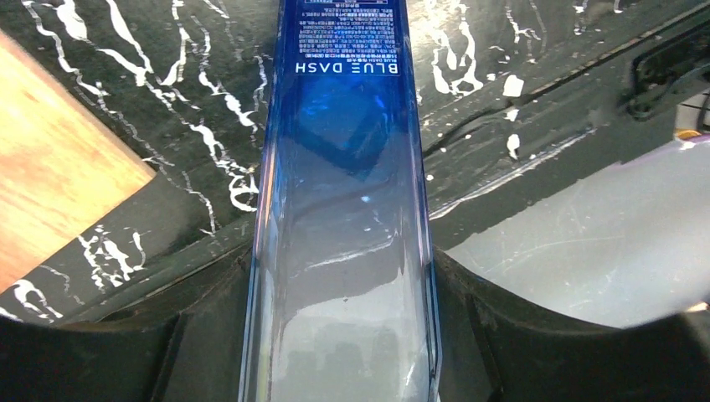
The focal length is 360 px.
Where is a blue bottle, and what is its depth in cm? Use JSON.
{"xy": [341, 331], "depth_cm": 10.8}
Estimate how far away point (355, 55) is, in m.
0.148
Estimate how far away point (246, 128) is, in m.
0.296
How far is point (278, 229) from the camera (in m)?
0.119
